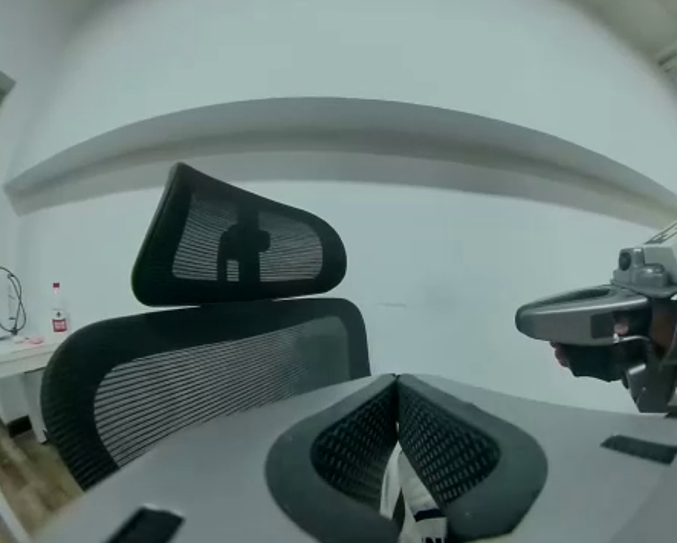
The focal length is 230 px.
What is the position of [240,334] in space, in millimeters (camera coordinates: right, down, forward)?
(-132, 83, 304)

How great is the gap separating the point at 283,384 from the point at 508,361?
629 mm

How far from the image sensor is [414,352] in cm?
58.5

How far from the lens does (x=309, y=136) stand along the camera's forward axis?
663 mm

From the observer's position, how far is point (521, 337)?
1.793ft

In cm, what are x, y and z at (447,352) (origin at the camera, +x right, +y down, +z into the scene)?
(29.3, 23.1, 57.4)

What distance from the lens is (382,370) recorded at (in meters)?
0.59

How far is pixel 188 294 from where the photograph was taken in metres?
0.25

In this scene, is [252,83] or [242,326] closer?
[242,326]

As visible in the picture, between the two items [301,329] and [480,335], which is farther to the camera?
[480,335]

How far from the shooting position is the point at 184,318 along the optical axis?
238 mm

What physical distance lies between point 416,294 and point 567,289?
54.8cm

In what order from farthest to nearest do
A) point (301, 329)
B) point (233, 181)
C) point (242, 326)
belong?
point (233, 181) > point (301, 329) > point (242, 326)

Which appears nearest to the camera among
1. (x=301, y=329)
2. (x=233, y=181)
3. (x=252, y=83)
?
(x=301, y=329)

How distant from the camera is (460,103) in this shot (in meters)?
0.47

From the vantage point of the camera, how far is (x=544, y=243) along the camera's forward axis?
1.839ft

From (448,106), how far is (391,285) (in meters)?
0.51

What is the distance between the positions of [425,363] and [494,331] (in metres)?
0.23

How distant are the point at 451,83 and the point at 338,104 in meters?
0.33

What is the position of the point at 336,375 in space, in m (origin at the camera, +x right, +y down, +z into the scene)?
(-0.008, 0.214, 0.459)

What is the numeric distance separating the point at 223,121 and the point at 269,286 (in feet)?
1.88

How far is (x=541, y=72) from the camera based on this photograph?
454 mm

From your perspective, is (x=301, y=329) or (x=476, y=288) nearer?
(x=301, y=329)
